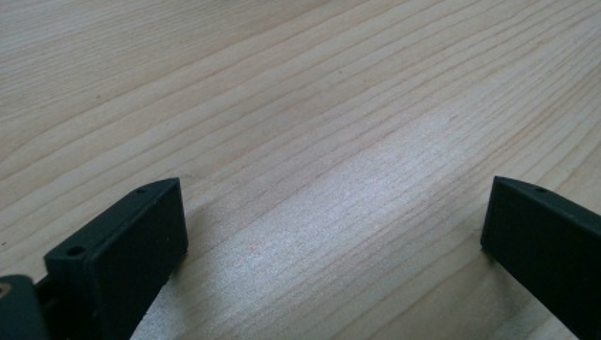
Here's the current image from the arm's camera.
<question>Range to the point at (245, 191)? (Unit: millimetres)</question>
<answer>123 millimetres</answer>
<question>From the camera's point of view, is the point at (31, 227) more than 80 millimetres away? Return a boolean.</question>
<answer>true</answer>
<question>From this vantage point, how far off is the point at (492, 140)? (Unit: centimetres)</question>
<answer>13.4 centimetres</answer>
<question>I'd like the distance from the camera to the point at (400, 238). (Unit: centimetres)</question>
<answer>11.5 centimetres</answer>
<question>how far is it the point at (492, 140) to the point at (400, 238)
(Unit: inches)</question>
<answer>2.5 inches</answer>
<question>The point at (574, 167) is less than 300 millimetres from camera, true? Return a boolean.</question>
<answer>true</answer>
